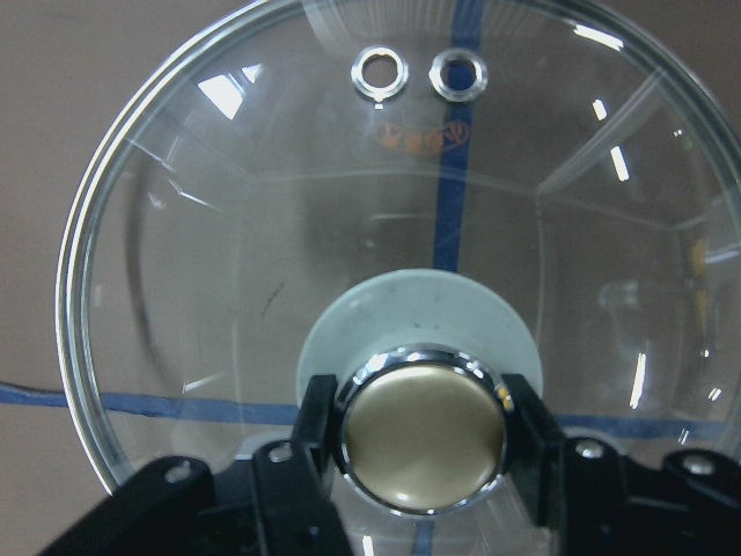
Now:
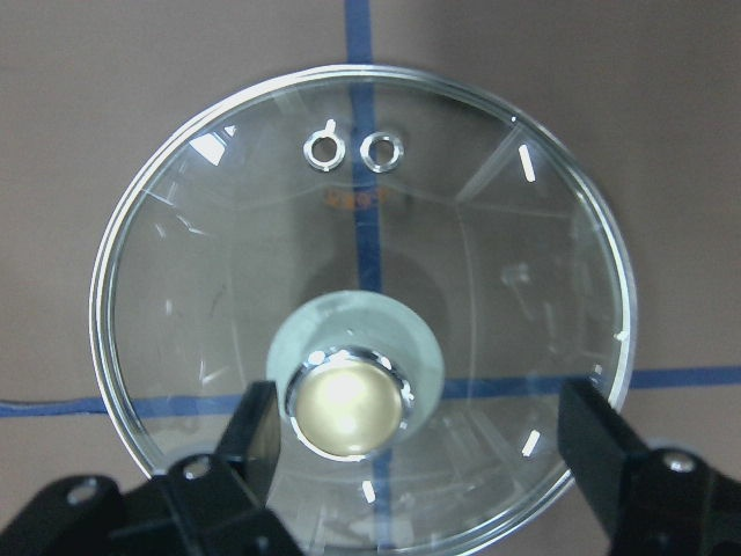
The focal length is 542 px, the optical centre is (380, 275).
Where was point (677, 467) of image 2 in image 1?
on the gripper
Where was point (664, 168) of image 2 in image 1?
out of view
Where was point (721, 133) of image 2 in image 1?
out of view
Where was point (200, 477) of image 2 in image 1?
on the gripper
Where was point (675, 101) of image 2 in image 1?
out of view
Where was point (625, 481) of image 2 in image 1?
on the gripper
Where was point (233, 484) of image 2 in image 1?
on the gripper
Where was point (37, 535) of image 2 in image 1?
on the gripper
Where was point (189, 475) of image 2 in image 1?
on the gripper
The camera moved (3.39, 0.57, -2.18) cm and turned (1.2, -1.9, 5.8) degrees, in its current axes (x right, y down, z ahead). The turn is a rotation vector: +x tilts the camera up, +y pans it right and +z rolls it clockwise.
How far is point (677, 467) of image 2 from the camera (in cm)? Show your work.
Same point in image 1: it moves with the camera, so can't triangulate
Depth ≈ 10.0 cm
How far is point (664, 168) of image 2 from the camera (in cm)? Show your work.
Same point in image 1: out of view, so can't triangulate
Depth ≈ 22.4 cm
